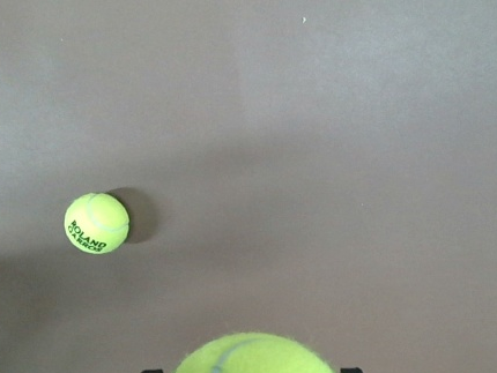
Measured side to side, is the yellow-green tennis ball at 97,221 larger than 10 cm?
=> no
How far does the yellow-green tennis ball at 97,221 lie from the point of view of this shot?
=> 475 mm
